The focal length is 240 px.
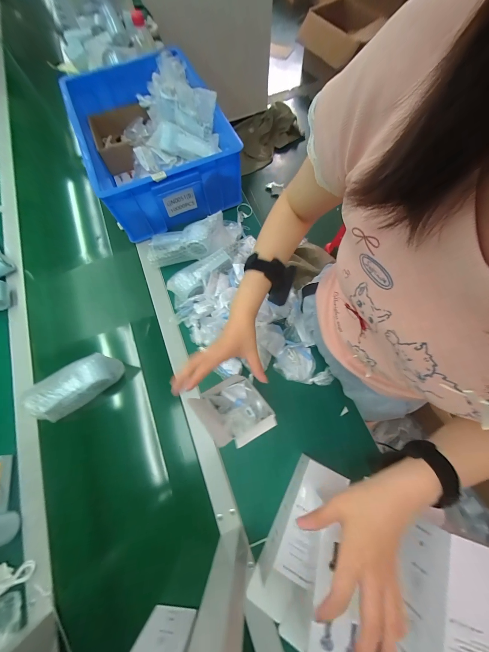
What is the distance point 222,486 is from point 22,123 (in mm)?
1420

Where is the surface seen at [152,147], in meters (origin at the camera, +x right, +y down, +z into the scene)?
(-0.254, -0.492, 0.665)

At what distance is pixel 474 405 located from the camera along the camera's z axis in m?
0.189

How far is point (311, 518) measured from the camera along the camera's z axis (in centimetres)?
27.4

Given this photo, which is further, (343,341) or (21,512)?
(21,512)

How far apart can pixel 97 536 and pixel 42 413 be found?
34.2cm

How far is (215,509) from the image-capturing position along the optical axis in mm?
453

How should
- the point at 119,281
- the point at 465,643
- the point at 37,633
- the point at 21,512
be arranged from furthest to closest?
the point at 119,281, the point at 21,512, the point at 37,633, the point at 465,643

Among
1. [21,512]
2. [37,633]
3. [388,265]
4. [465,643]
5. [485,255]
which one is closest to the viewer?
[485,255]

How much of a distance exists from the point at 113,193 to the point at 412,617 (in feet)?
2.619

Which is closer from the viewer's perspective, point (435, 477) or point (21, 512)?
point (435, 477)

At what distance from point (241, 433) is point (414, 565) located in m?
0.246

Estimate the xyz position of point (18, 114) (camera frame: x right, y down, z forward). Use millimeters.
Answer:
(-861, -805, 917)

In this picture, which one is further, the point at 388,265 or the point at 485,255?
the point at 388,265

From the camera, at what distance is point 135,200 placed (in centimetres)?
55.1

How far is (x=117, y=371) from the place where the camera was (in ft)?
1.742

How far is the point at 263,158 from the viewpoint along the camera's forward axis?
1.826m

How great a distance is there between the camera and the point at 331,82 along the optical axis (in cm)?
21.6

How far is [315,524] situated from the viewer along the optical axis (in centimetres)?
26.9

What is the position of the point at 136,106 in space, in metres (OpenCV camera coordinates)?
(-0.323, -0.661, 0.724)

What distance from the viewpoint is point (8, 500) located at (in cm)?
46.1

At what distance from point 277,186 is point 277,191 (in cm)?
3.1

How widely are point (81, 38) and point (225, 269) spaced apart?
0.925 m
